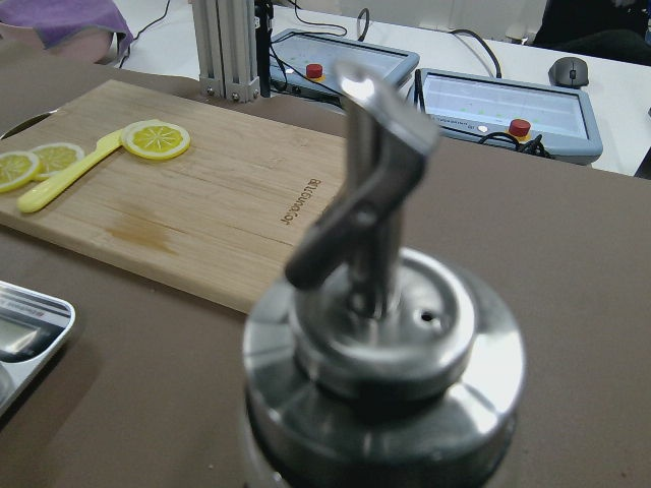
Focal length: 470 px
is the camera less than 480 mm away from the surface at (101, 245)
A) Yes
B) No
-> A
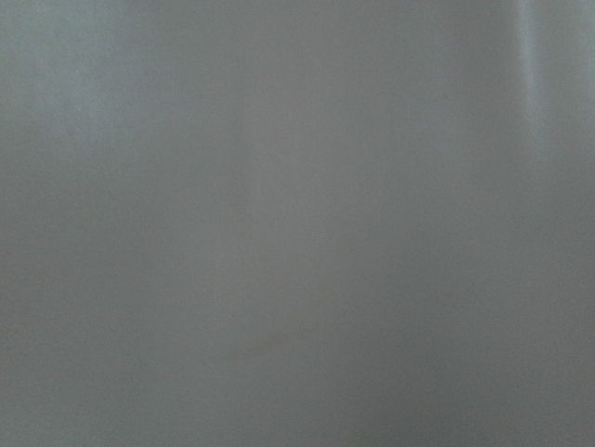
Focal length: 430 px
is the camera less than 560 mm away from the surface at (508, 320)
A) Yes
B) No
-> A
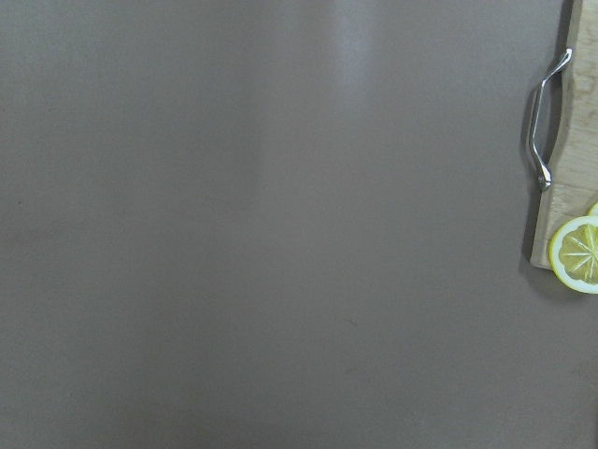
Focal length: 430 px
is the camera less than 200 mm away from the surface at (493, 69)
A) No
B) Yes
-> A
